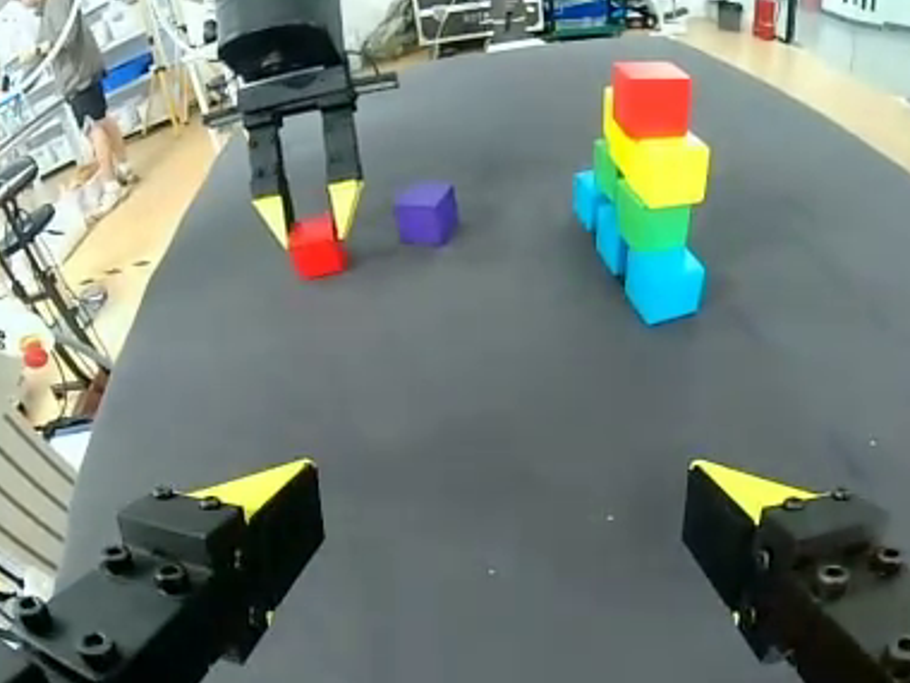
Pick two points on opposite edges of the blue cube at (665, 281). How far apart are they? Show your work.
True size ≈ 3.6 cm
Opposite edges: (662, 249), (669, 318)
Apparent size = √((669 - 662)² + (318 - 249)²) = 69 px
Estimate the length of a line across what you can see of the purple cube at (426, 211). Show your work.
True size ≈ 3.9 cm
Opposite edges: (426, 183), (426, 243)
Apparent size = 243 - 183 = 60 px
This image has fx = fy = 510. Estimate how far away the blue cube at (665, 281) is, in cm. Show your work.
Depth = focal length · true size / apparent size = 510 · 3.6 / 69 = 26.6 cm
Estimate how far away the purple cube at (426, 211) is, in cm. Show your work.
Depth = focal length · true size / apparent size = 510 · 3.9 / 60 = 33.1 cm
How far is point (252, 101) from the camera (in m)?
0.279
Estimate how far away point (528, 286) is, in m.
0.286
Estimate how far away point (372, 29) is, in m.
3.540
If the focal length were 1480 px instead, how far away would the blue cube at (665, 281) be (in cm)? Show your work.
Depth = focal length · true size / apparent size = 1480 · 3.6 / 69 = 77.2 cm
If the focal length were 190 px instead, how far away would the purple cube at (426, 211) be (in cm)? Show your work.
Depth = focal length · true size / apparent size = 190 · 3.9 / 60 = 12.3 cm
